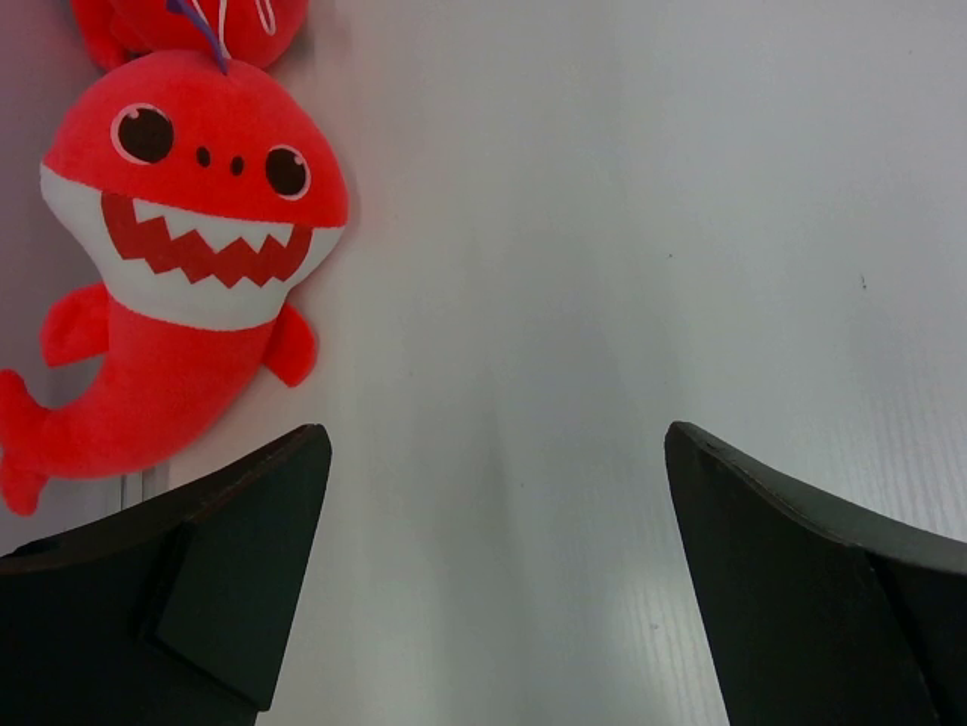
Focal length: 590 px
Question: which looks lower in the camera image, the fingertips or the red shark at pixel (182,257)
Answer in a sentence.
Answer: In the camera image, the fingertips appear lower than the red shark at pixel (182,257).

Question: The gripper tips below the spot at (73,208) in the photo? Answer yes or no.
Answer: Yes.

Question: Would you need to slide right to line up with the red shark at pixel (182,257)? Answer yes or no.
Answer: No

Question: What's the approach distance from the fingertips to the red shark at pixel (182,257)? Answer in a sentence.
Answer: The forward offset of the red shark at pixel (182,257) from the gripper's fingertips along the gripper's axis is 10.4 centimetres.

